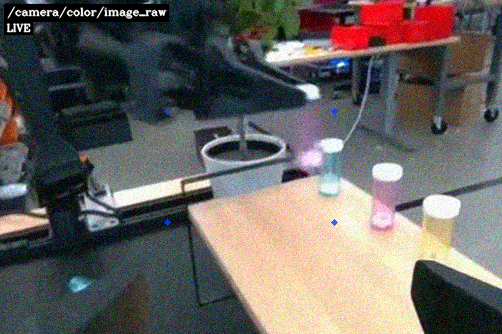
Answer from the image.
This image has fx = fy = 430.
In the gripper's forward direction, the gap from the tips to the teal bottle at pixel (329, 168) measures 38 centimeters.
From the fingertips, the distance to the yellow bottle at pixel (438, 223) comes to 28 centimeters.
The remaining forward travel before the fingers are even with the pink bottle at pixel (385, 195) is 30 centimeters.
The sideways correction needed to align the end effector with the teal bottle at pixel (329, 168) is 9 centimeters right.
